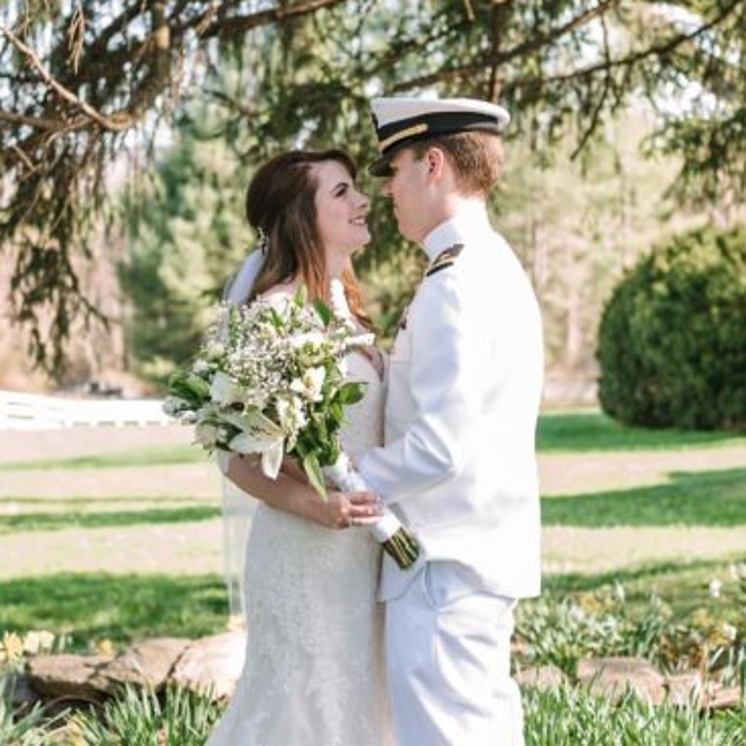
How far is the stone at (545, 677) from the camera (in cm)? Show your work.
Edges: (516, 680), (565, 675)
True span ≈ 16.3 cm
Apparent span = √((565 − 516)² + (680 − 675)²) = 49 px
Focal length ≈ 1540 px
Distance from the camera = focal length × true span / apparent span = 1540 × 16.3 / 49 = 512.3 cm
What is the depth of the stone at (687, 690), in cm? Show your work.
Edges: (666, 688), (703, 688)
True span ≈ 12.1 cm
Apparent span = 703 − 666 = 37 px
Distance from the camera = focal length × true span / apparent span = 1540 × 12.1 / 37 = 503.6 cm
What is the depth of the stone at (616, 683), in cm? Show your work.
Edges: (576, 671), (666, 685)
True span ≈ 30.2 cm
Apparent span = √((666 − 576)² + (685 − 671)²) = 91 px
Distance from the camera = focal length × true span / apparent span = 1540 × 30.2 / 91 = 511.1 cm
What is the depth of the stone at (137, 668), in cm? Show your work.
Edges: (95, 684), (193, 641)
True span ≈ 36.1 cm
Apparent span = √((193 − 95)² + (684 − 641)²) = 107 px
Distance from the camera = focal length × true span / apparent span = 1540 × 36.1 / 107 = 519.6 cm
